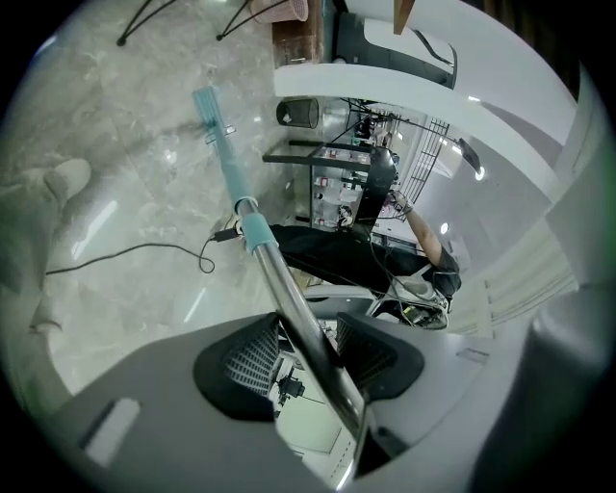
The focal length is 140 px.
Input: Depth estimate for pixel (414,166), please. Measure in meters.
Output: approximately 5.000 meters
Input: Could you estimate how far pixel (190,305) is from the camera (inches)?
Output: approximately 24.6 inches
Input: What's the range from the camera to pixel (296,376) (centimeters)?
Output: approximately 315.7 centimeters
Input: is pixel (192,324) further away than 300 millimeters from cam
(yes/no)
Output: yes
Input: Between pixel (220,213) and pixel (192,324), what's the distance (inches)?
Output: approximately 26.4 inches
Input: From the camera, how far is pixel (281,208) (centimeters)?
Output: approximately 141.5 centimeters
